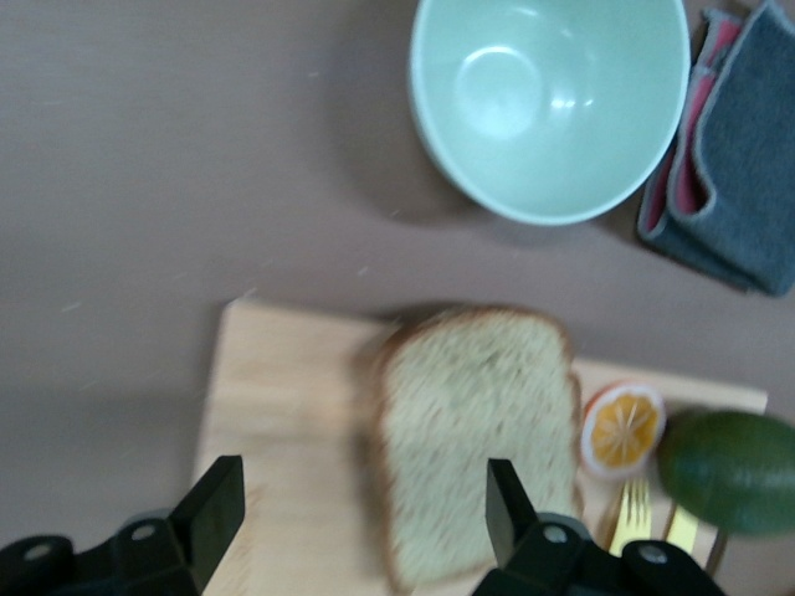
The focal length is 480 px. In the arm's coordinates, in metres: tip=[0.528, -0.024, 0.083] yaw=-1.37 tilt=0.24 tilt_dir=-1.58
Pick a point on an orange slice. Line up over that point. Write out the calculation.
Orange slice: at (625, 415)
Where the gripper would land: (340, 397)
Offset right in the image ≈ 0.161 m
Offset up in the image ≈ -0.026 m
Image right, in the arm's axes = (cos(yaw), sin(yaw)) = (cos(-1.37), sin(-1.37)) = (0.199, -0.980)
Image up, in the arm's axes = (-sin(yaw), cos(yaw)) = (0.980, 0.199)
Move = offset right * image right + offset up * image up = 0.161 * (0.199, -0.980) + (-0.026) * (0.980, 0.199) = (0.007, -0.163) m
New position = tip + move = (0.528, -0.024) + (0.007, -0.163) = (0.535, -0.187) m
Distance to move = sqrt(0.007^2 + (-0.163)^2) = 0.163 m
Lined up to begin with (within 0.02 m)? 0.163 >= 0.02, so no
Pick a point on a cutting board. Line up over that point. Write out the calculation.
Cutting board: at (288, 396)
Where the gripper would land: (340, 397)
Offset right in the image ≈ -0.025 m
Offset up in the image ≈ 0.003 m
Image right, in the arm's axes = (cos(yaw), sin(yaw)) = (cos(-1.37), sin(-1.37)) = (0.199, -0.980)
Image up, in the arm's axes = (-sin(yaw), cos(yaw)) = (0.980, 0.199)
Move = offset right * image right + offset up * image up = -0.025 * (0.199, -0.980) + 0.003 * (0.980, 0.199) = (-0.002, 0.025) m
New position = tip + move = (0.528, -0.024) + (-0.002, 0.025) = (0.526, 0.001) m
Distance to move = sqrt((-0.002)^2 + 0.025^2) = 0.025 m
Lined up to begin with (within 0.02 m)? 0.025 >= 0.02, so no
